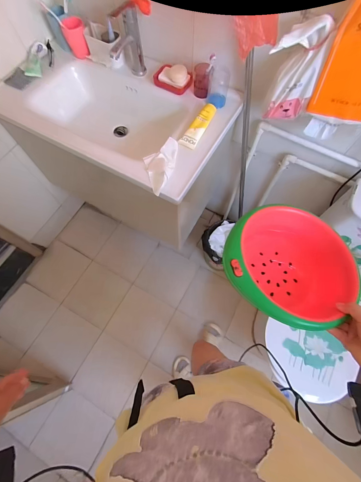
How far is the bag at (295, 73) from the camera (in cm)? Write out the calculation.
Edge pixels: (314, 17), (272, 119)
Physical size ~ 29.2 cm
Apparent size = sqrt((314 - 272)**2 + (119 - 17)**2) = 110 px
Focal length ~ 230 px
Depth = focal length * physical size / apparent size = 230 * 29.2 / 110 = 61.1 cm
